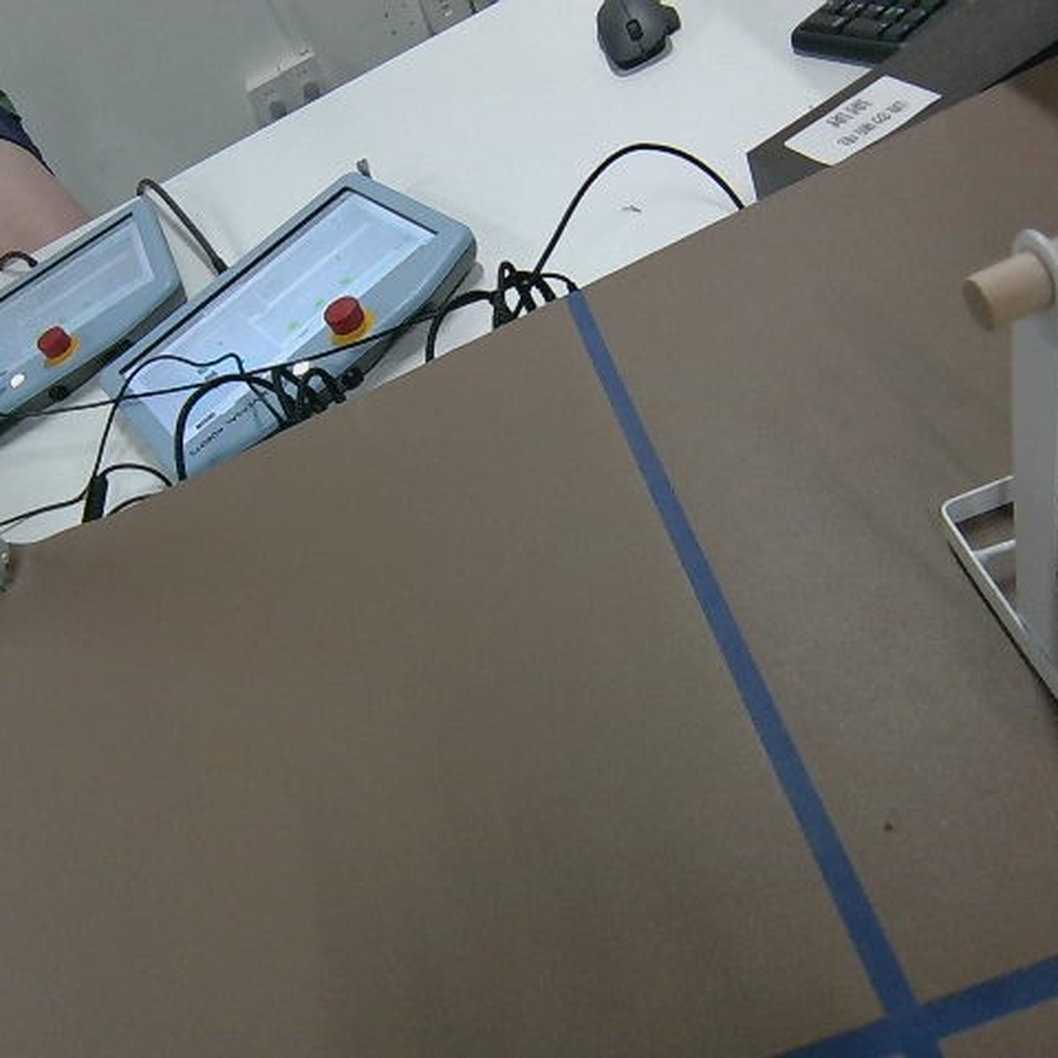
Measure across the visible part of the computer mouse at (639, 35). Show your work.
Actual size ≈ 6.5 cm
Opposite edges: (598, 35), (668, 35)
Size in pixels = 668 - 598 = 70 px
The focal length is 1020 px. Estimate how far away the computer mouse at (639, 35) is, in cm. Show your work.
Depth = focal length × actual size / size in pixels = 1020 × 6.5 / 70 = 94.7 cm
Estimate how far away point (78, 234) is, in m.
1.174
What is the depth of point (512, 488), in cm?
49.4
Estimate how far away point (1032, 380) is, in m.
0.248
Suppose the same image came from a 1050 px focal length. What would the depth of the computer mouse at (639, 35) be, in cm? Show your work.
Depth = focal length × actual size / size in pixels = 1050 × 6.5 / 70 = 97.5 cm
